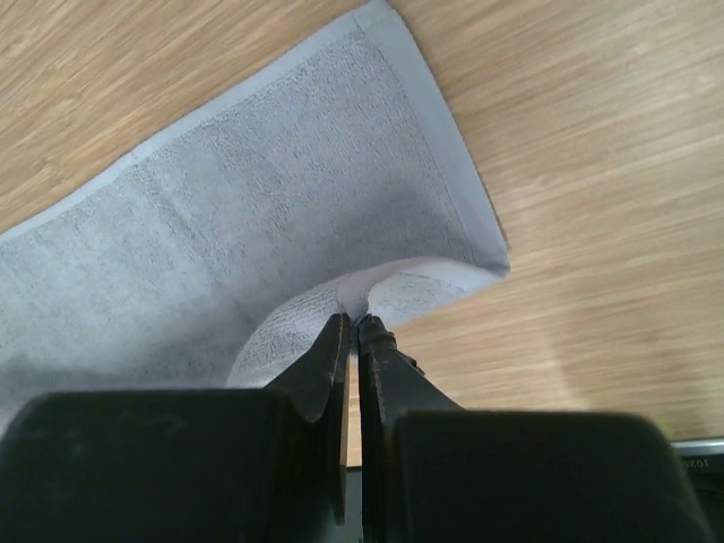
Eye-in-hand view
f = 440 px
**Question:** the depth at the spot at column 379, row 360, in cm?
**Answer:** Roughly 10.1cm.

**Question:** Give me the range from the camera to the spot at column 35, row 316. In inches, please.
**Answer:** Around 13.6in.

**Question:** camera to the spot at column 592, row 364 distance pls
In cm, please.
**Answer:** I'd say 23.7cm.

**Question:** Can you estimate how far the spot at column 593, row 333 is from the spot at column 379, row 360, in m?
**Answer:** roughly 0.170m

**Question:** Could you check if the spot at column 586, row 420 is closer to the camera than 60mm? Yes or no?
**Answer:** yes

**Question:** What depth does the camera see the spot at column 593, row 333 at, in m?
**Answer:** About 0.226m.

